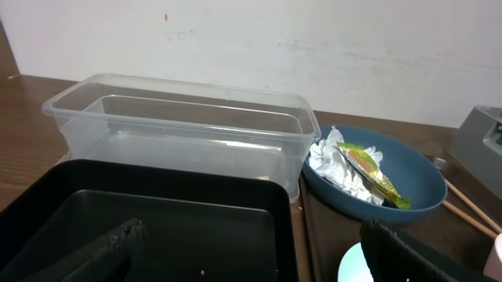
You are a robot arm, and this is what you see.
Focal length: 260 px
Input: left/right distance from the fingertips to the black tray at [215, 218]
Measure in cm.
Output: 4.4 centimeters left
Input: Would the hand remain short of the black tray at [215, 218] following a 8 centimeters forward move along its axis? True or false?
Output: true
Input: tool tip to the bowl at [417, 179], distance please
Measure in cm.
Output: 37.7 centimeters
